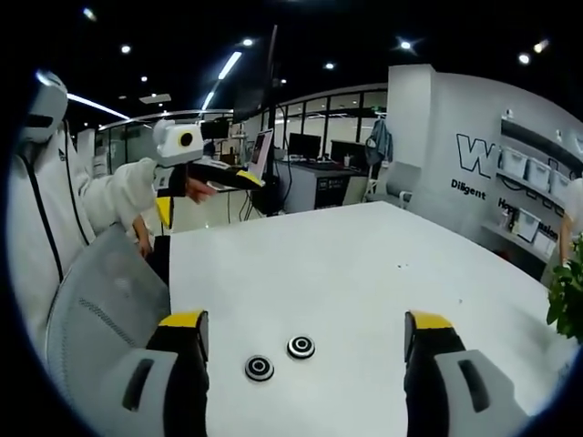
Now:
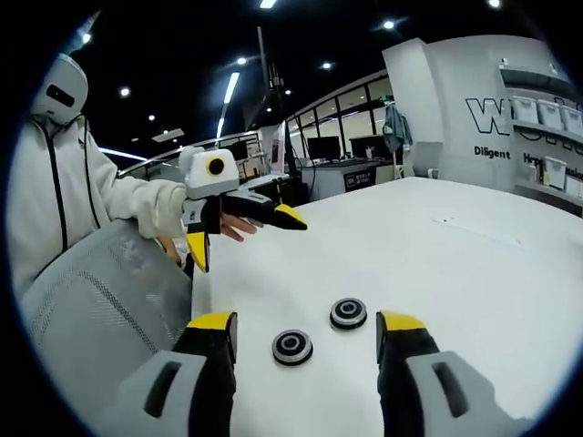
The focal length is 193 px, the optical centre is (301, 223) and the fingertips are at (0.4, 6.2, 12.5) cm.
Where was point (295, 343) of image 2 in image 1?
[262, 366]
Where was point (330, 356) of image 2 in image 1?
[286, 377]
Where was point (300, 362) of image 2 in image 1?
[265, 379]
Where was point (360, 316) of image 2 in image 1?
[310, 350]
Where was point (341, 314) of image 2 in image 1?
[296, 348]
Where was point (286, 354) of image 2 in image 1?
[256, 374]
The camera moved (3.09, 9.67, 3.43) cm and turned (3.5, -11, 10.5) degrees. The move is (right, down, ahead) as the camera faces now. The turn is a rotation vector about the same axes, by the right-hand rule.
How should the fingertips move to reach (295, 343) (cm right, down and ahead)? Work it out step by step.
Match in image 1: (262, 366)
Lens distortion: too large to triangulate
Depth by eye ≈ 17.0 cm
Right of the camera ≈ -0.6 cm
Down from the camera ≈ 12.3 cm
Offset = (right, down, depth) - fingertips = (-0.6, 12.3, 17.0) - (0.4, 6.2, 12.5) = (-1.0, 6.1, 4.5) cm
Between the fingers? no
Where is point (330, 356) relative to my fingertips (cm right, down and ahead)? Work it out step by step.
Match in image 1: (286, 377)
Lens distortion: too large to triangulate
Depth by eye ≈ 16.5 cm
Right of the camera ≈ 3.0 cm
Down from the camera ≈ 13.8 cm
Offset = (right, down, depth) - fingertips = (3.0, 13.8, 16.5) - (0.4, 6.2, 12.5) = (2.6, 7.6, 4.0) cm
Between the fingers? no
